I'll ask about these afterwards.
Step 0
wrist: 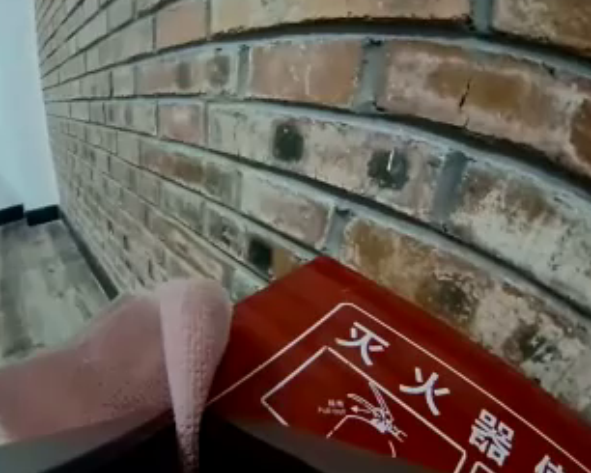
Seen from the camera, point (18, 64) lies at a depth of 35 in.
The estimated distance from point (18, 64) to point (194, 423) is 68 in.
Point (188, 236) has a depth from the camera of 16 in.
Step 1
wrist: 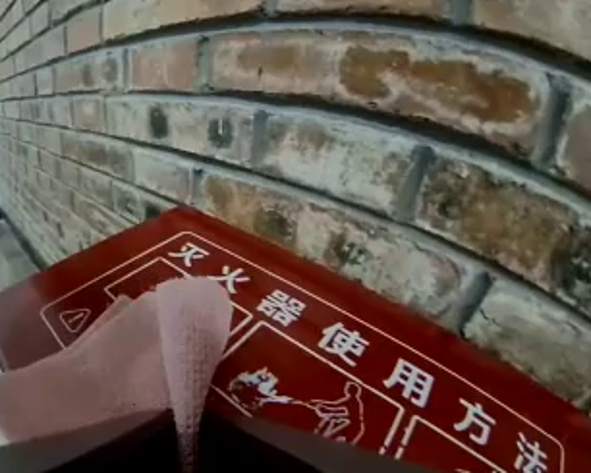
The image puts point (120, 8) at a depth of 10 in.
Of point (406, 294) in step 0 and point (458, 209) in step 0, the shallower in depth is point (458, 209) in step 0.
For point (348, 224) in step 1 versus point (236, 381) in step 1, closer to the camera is point (236, 381) in step 1.
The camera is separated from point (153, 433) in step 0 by 3 in.
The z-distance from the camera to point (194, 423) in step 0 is 3 in.
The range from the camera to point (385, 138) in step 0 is 8 in.
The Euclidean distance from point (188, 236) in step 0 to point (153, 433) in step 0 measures 14 in.
